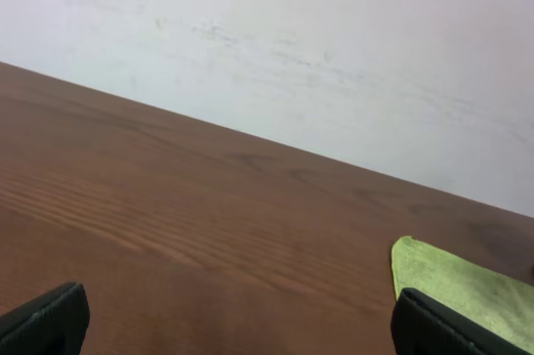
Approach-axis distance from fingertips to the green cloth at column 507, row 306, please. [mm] approx. 216 mm
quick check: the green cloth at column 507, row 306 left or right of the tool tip right
